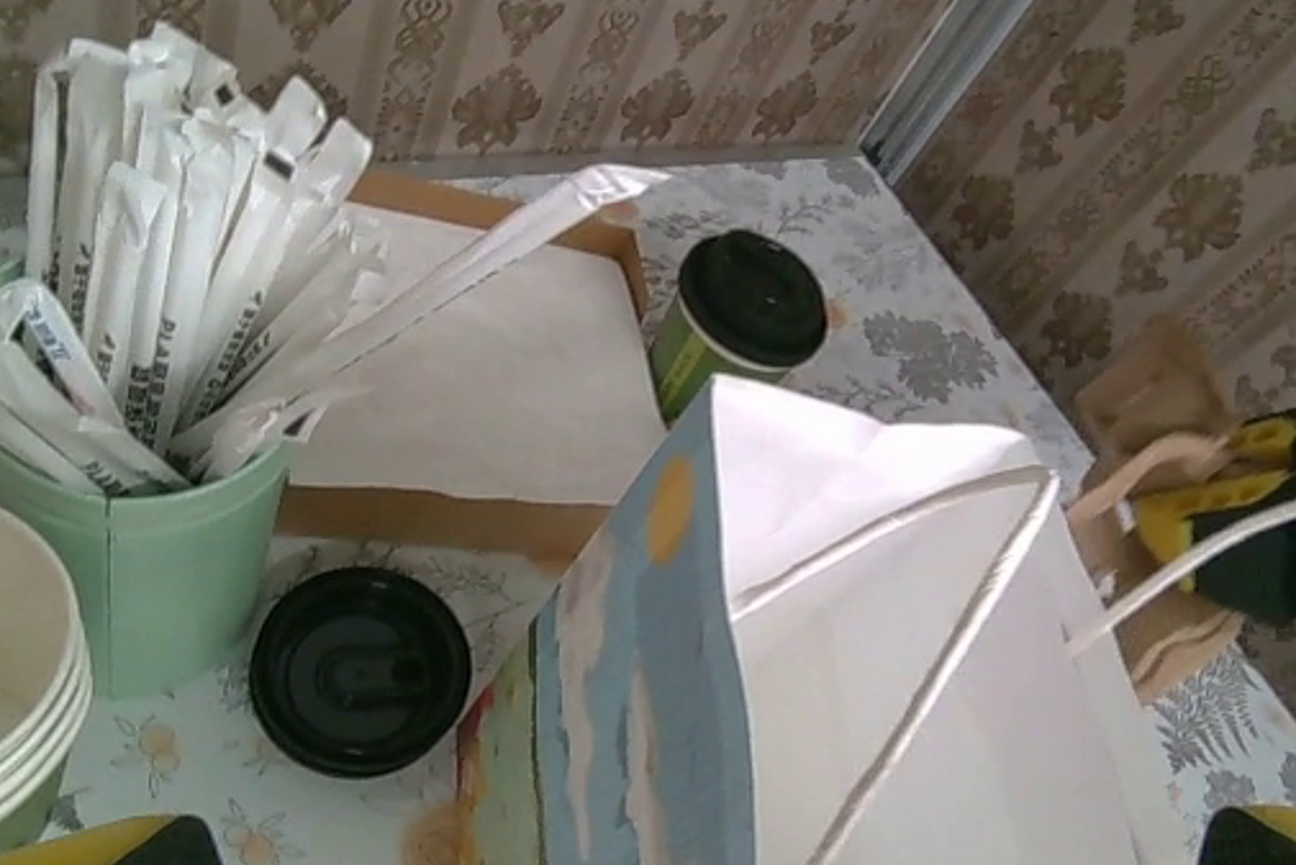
<question>If this photo were flipped left to right, which half would the black lid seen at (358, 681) appear in, left or right?</question>
<answer>right</answer>
<question>If I poke the black lid on its left side, will it slide toward the centre of the photo?</question>
<answer>yes</answer>
